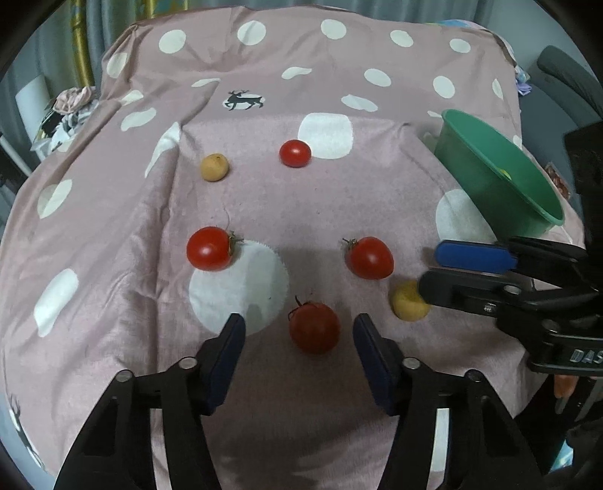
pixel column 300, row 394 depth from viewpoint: 4.4 inches.
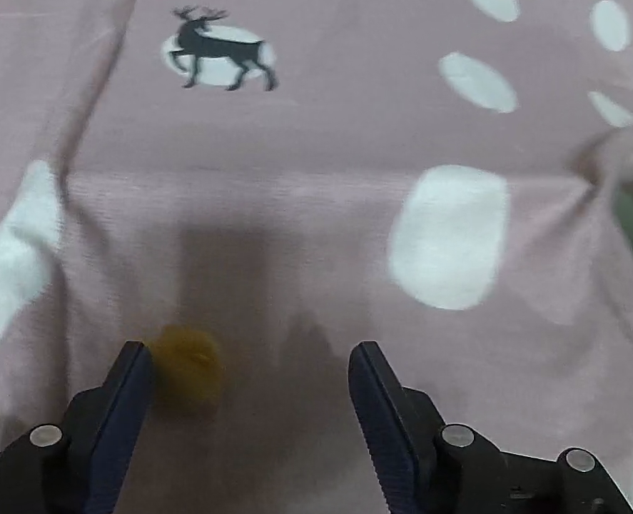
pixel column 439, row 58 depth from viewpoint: 12.2 inches.
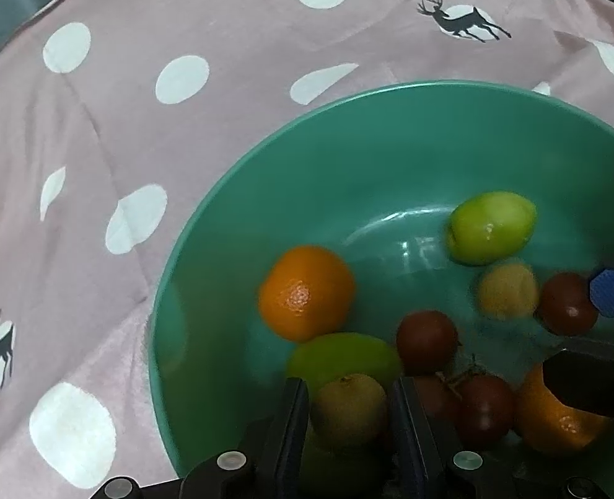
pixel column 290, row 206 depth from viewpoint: 7.3 inches.
